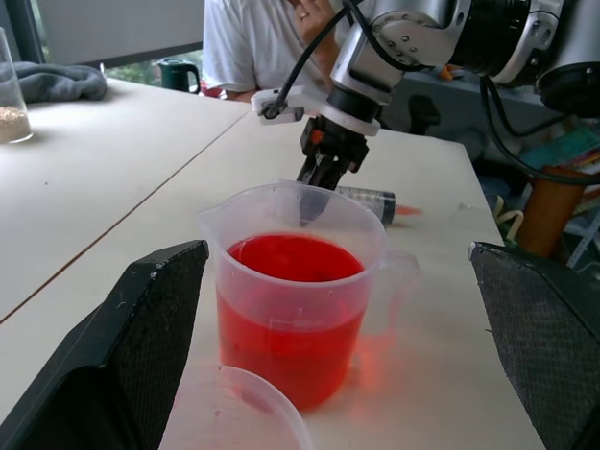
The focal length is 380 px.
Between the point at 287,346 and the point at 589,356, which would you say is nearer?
the point at 589,356

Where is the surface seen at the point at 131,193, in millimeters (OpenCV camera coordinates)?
(-175, -33, 393)

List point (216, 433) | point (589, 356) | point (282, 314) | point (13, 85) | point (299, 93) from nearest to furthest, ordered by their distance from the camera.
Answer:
point (589, 356)
point (216, 433)
point (282, 314)
point (299, 93)
point (13, 85)

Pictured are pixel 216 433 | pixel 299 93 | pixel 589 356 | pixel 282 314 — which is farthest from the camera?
pixel 299 93

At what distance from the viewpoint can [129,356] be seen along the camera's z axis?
0.061m

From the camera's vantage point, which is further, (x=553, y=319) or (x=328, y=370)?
(x=328, y=370)

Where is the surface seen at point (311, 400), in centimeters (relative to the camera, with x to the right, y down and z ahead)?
(0.7, 10.3, 22.0)

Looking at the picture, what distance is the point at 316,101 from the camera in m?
0.320

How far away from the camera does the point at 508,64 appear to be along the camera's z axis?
0.891ft

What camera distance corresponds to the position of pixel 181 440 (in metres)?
0.151

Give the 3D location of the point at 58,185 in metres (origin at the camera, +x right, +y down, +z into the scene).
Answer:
(-0.248, -0.040, 0.386)

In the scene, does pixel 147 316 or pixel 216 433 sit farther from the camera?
pixel 216 433

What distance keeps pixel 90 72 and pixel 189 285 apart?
2.232 ft

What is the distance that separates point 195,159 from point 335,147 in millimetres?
220

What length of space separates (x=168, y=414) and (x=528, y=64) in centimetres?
31.2

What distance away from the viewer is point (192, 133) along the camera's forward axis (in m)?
0.546

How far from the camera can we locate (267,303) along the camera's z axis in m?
0.180

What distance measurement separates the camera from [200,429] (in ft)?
0.490

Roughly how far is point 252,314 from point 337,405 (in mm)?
90

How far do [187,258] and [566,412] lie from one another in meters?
0.080

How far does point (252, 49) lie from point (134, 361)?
38.43 inches

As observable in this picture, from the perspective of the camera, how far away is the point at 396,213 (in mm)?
423

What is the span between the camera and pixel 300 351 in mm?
195
